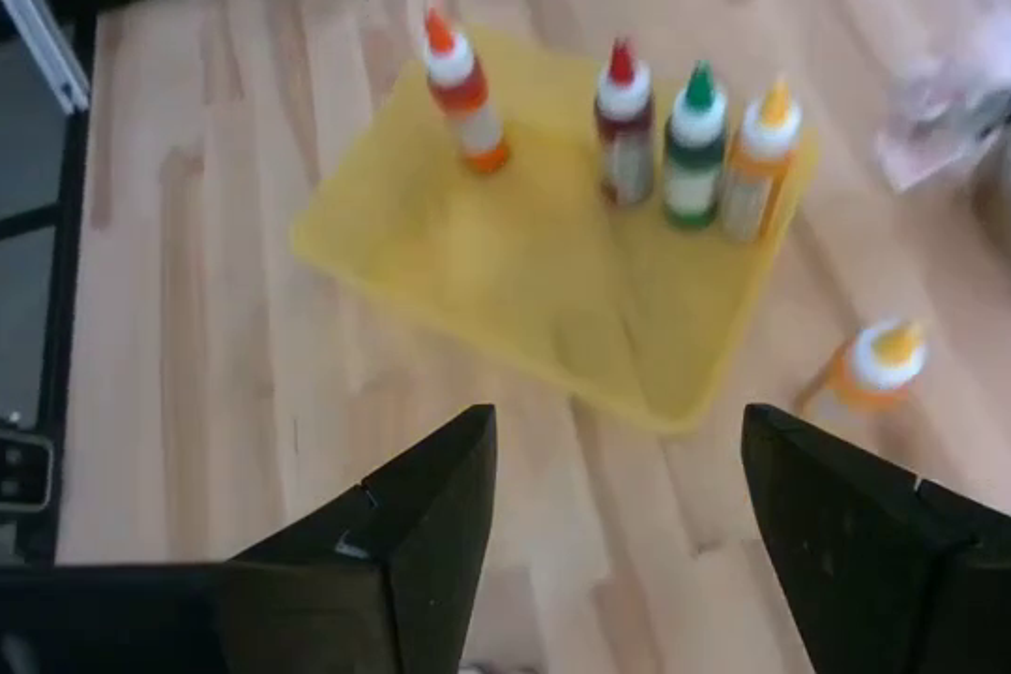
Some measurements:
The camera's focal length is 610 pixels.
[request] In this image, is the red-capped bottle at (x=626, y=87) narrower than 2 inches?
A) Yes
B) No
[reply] A)
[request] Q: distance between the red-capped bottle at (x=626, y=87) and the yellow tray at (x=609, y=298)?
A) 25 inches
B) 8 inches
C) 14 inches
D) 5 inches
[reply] D)
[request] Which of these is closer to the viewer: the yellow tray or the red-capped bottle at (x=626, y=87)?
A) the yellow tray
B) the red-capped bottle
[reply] B)
